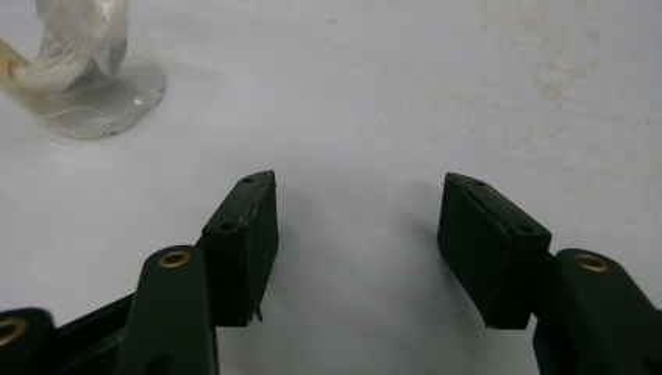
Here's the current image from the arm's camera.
Does the spot at (103,300) or the cup at (86,94) sit farther from the camera?
the cup at (86,94)
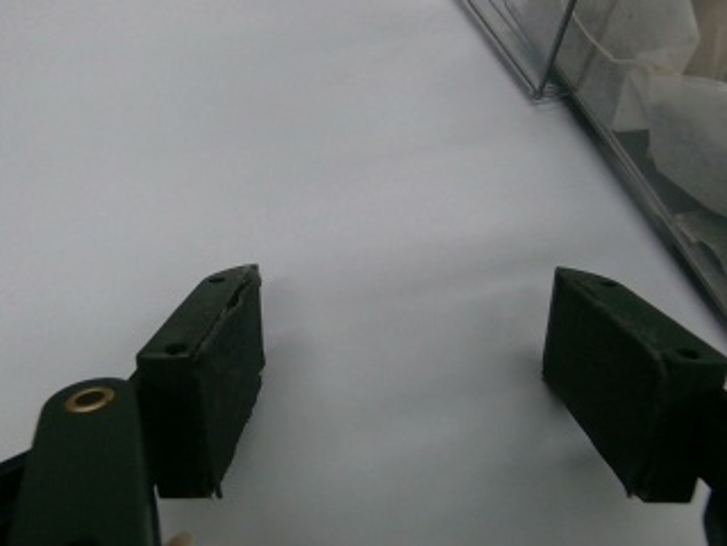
Does the spot at (303,71) or the spot at (341,262) sit farther from the camera?
the spot at (303,71)
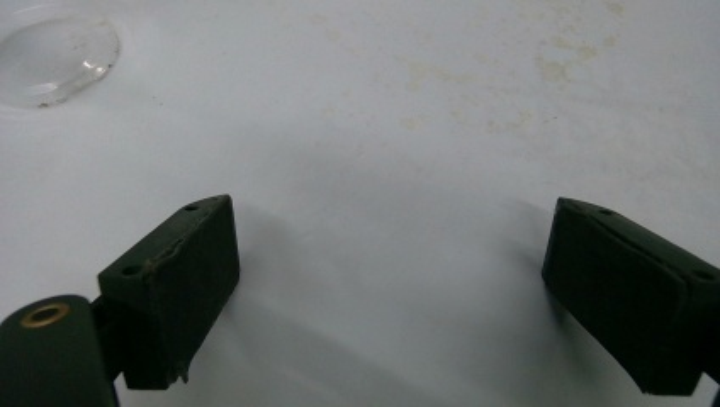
Does the spot at (63,262) or the spot at (354,41) sit farther from the camera?
the spot at (354,41)
